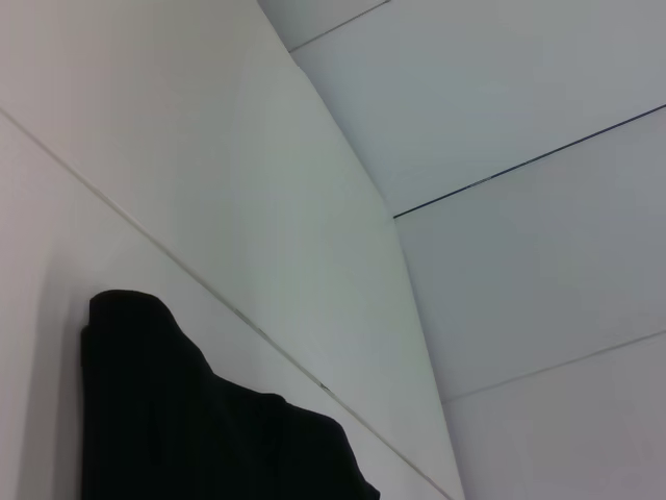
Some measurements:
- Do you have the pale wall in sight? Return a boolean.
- true
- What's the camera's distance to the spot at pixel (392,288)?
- 38.1 inches
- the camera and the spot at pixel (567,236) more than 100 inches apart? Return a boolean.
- false
